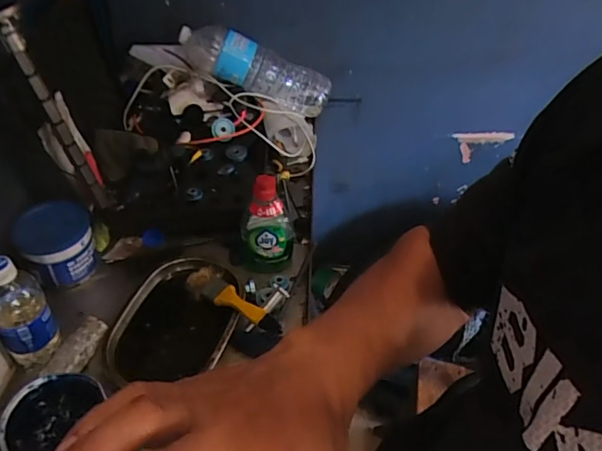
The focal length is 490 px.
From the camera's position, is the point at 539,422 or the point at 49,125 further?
the point at 49,125

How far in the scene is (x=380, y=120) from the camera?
3.572 ft

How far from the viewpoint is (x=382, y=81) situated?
3.476 ft

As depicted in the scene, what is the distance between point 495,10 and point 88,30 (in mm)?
731

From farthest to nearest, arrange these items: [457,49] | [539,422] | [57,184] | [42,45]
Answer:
[457,49]
[42,45]
[57,184]
[539,422]

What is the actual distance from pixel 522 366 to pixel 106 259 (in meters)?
0.632

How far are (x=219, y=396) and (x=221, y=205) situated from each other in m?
0.558

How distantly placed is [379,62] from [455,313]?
76.1cm

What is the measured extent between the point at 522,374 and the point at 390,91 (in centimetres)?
88.9

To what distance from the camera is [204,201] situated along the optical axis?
776mm

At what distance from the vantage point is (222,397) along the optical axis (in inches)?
9.33

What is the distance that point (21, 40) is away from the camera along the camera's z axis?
0.571 metres

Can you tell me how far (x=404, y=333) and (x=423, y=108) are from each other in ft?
2.651

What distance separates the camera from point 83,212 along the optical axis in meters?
0.716

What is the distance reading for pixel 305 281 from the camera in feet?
2.359

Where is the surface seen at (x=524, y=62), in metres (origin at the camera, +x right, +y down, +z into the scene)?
(0.450, -0.330, 1.016)

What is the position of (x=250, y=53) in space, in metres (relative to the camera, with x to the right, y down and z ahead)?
(-0.099, -0.336, 0.947)

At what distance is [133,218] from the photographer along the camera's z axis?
30.02 inches

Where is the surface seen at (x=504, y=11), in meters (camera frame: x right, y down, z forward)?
(0.369, -0.390, 0.917)

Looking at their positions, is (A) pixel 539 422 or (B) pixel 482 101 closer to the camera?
(A) pixel 539 422

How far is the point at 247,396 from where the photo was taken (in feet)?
0.789

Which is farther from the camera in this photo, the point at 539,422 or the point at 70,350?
the point at 70,350

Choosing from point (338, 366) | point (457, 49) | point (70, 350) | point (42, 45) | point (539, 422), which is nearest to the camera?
point (539, 422)
